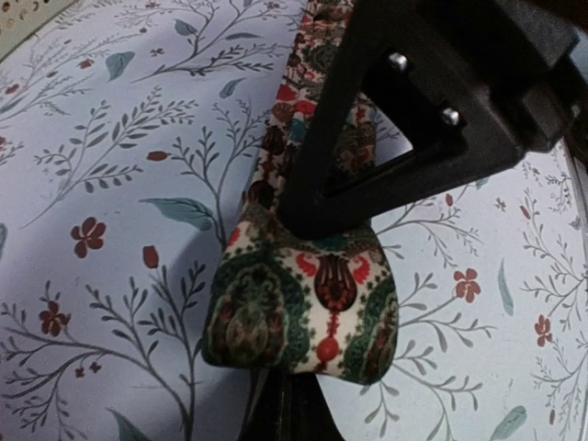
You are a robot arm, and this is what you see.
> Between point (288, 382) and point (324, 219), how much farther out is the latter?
Point (324, 219) sits 2 cm further back.
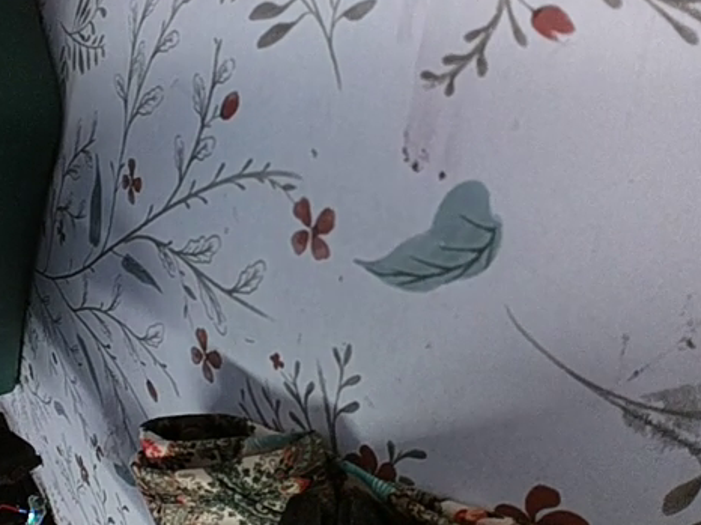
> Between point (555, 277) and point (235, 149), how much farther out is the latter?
Point (235, 149) sits 5 cm further back.
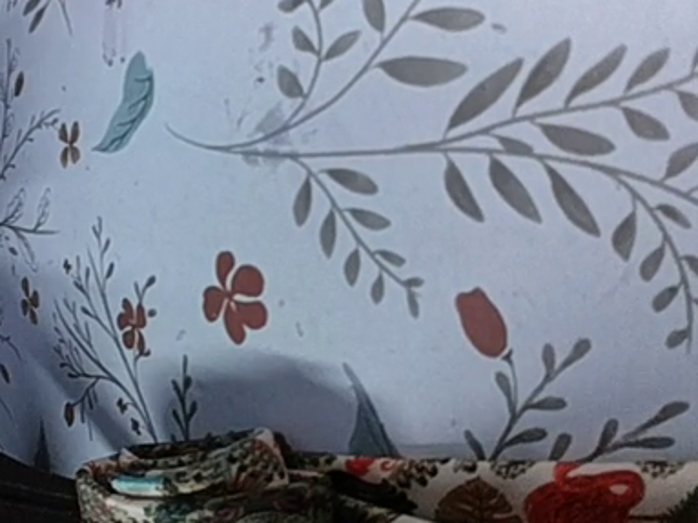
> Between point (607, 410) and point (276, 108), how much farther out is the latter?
Point (276, 108) sits 3 cm further back.
